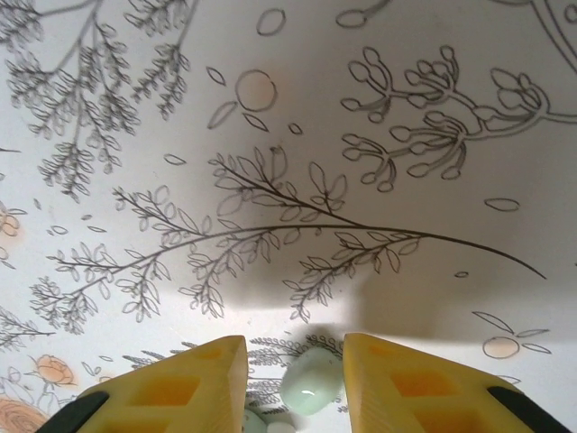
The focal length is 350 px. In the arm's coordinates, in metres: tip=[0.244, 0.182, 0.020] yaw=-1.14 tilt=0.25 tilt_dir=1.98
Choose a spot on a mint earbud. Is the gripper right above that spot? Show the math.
Mint earbud: at (313, 380)
Spot straight below the gripper: (304, 322)
Offset right in the picture ≈ 0.004 m
Offset up in the picture ≈ -0.014 m
Picture right, in the arm's axes = (cos(yaw), sin(yaw)) = (cos(-1.14), sin(-1.14)) = (0.418, -0.909)
Picture up, in the arm's axes = (-sin(yaw), cos(yaw)) = (0.909, 0.418)
Move = offset right × picture right + offset up × picture up = 0.004 × (0.418, -0.909) + (-0.014) × (0.909, 0.418) = (-0.011, -0.009) m
Goal = tip + move = (0.244, 0.182) + (-0.011, -0.009) = (0.233, 0.173) m
Distance to move = √((-0.011)² + (-0.009)²) = 0.014 m
Lined up (within 0.02 m)? 0.014 < 0.02, so yes
